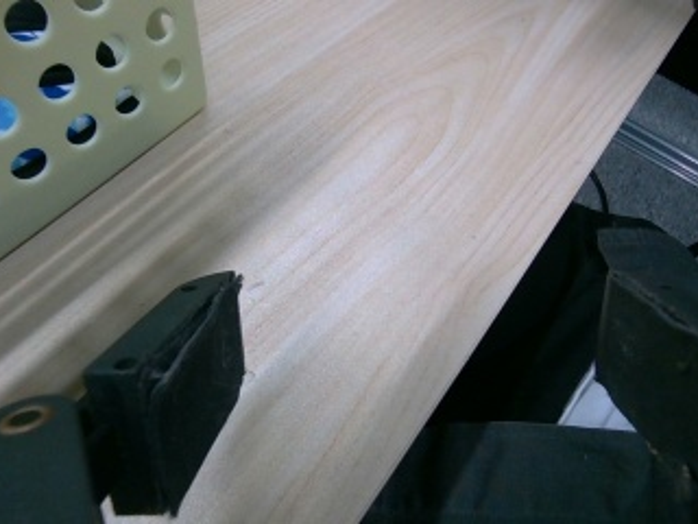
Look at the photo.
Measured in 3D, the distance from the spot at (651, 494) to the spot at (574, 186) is 127 millimetres.
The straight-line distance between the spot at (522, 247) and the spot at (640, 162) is 1047 millimetres.
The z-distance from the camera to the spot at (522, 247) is 149 millimetres.
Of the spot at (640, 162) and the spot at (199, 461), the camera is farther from the spot at (640, 162).
